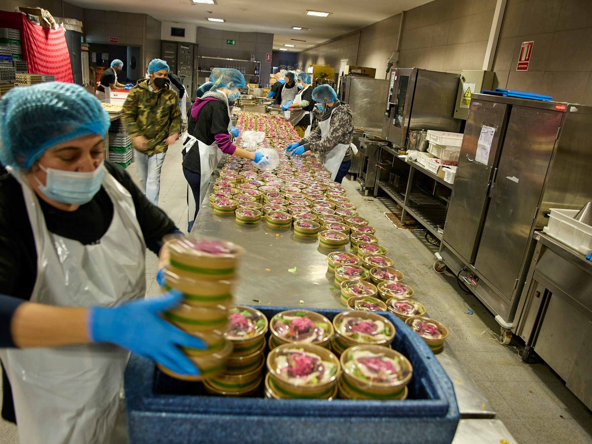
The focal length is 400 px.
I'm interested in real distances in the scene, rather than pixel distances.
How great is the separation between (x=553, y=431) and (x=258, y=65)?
51.2ft

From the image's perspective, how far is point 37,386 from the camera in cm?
103

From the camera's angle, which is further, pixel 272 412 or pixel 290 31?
pixel 290 31

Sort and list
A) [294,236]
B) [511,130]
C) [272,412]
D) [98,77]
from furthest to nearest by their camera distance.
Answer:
[98,77], [511,130], [294,236], [272,412]

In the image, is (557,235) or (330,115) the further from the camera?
(330,115)

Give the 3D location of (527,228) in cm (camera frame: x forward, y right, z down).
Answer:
(298, 170, 5)

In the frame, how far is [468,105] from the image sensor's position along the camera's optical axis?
5543 millimetres

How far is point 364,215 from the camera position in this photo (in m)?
5.87

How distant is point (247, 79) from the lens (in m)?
16.1

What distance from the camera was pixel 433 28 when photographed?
7201 mm

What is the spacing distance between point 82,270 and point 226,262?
50 cm

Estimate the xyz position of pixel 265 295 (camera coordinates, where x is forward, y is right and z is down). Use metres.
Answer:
(1.81, -0.14, 0.33)

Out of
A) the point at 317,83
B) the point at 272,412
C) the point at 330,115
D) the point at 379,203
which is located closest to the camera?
the point at 272,412

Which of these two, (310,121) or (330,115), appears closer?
(330,115)

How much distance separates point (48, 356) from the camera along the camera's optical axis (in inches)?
39.4

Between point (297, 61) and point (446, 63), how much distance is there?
2089 centimetres

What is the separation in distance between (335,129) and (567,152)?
7.91 ft

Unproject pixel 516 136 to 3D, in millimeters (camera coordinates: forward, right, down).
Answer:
(3142, 1697, -658)

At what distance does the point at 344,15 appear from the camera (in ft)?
32.1

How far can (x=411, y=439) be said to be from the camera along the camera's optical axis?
0.88m

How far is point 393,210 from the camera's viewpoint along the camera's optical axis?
633 centimetres

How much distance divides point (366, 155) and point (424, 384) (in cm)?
620

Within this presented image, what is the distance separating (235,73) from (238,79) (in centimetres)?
6
